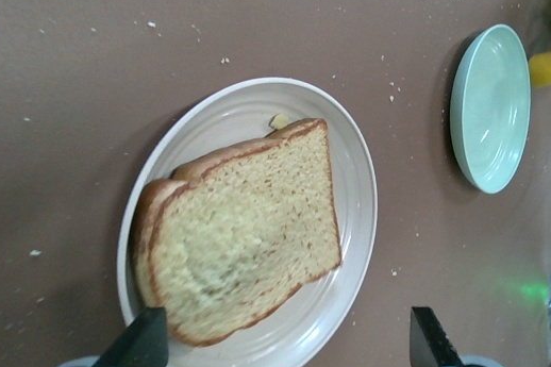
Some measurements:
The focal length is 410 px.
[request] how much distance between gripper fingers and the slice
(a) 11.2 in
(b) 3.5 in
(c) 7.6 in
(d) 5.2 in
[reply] (b)
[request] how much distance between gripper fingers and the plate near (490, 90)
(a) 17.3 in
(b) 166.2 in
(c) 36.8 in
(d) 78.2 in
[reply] (a)
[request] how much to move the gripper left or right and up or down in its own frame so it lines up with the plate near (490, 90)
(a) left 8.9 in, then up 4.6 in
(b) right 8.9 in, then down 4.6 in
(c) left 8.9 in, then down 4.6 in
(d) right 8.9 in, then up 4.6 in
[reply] (d)
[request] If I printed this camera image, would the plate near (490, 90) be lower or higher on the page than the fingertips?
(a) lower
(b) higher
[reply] (b)
